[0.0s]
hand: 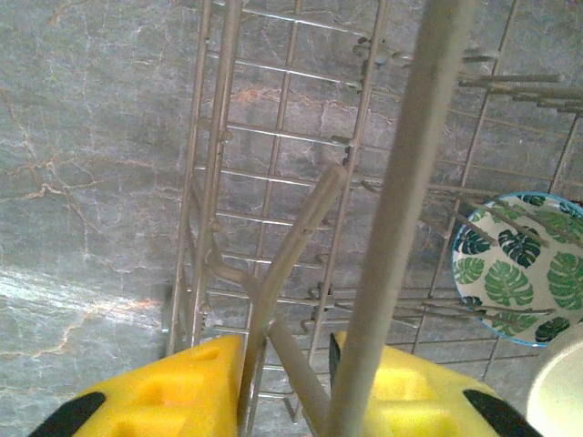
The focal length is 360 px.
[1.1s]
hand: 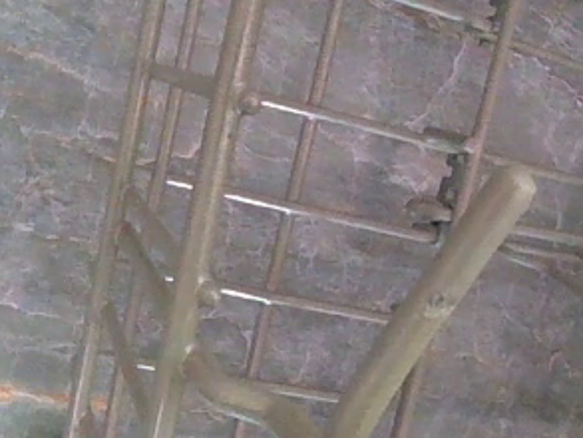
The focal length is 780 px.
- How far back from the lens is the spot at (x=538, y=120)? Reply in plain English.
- In camera coordinates, the spot at (x=538, y=120) has a depth of 31.6 cm.
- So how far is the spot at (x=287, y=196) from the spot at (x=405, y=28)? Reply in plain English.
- Measured point to point, the spot at (x=287, y=196) and the spot at (x=405, y=28) are 7.5 cm apart.
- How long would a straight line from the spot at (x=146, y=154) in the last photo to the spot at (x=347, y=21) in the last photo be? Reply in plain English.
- A string stretched from the spot at (x=146, y=154) in the last photo to the spot at (x=347, y=21) in the last photo would measure 8.5 cm.
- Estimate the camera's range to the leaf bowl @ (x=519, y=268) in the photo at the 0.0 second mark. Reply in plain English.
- Measured from the camera, the leaf bowl @ (x=519, y=268) in the photo at the 0.0 second mark is 31.6 cm away.
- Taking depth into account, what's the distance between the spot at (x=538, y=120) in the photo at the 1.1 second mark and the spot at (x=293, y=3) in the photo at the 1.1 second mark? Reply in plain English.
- Between the spot at (x=538, y=120) in the photo at the 1.1 second mark and the spot at (x=293, y=3) in the photo at the 1.1 second mark, the distance is 11.3 cm.
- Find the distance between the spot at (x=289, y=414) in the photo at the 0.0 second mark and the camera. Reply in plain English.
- The image puts the spot at (x=289, y=414) in the photo at the 0.0 second mark at a depth of 35.3 cm.
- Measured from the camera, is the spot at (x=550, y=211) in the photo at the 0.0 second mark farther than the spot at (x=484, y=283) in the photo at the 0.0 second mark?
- Nope.
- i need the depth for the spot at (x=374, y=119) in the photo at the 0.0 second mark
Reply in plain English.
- Looking through the camera, the spot at (x=374, y=119) in the photo at the 0.0 second mark is about 29.8 cm away.
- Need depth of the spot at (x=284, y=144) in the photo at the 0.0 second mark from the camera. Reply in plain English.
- The spot at (x=284, y=144) in the photo at the 0.0 second mark appears at a camera distance of 27.9 cm.
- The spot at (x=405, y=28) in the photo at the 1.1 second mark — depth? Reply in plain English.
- In camera coordinates, the spot at (x=405, y=28) in the photo at the 1.1 second mark has a depth of 29.0 cm.
